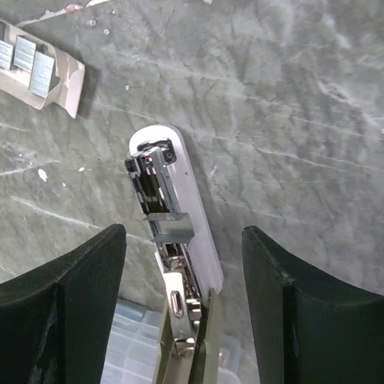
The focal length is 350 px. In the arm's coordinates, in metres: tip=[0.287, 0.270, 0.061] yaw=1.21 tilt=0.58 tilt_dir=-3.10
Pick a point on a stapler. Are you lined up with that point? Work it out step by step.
Stapler: pixel (183, 200)
Spot straight below the gripper: (209, 194)
Error right in the picture ≈ -0.010 m
Error up in the picture ≈ 0.002 m
Picture right, in the arm's axes = (cos(yaw), sin(yaw)) = (cos(1.21), sin(1.21)) = (0.353, 0.936)
Picture up, in the arm's axes = (-sin(yaw), cos(yaw)) = (-0.936, 0.353)
Move = error right * picture right + error up * picture up = -0.010 * (0.353, 0.936) + 0.002 * (-0.936, 0.353) = (-0.005, -0.009) m
Goal = tip + move = (0.287, 0.270) + (-0.005, -0.009) = (0.282, 0.261) m
Length of the move = sqrt((-0.005)^2 + (-0.009)^2) = 0.010 m
Lined up (within 0.02 m)? 0.010 < 0.02, so yes
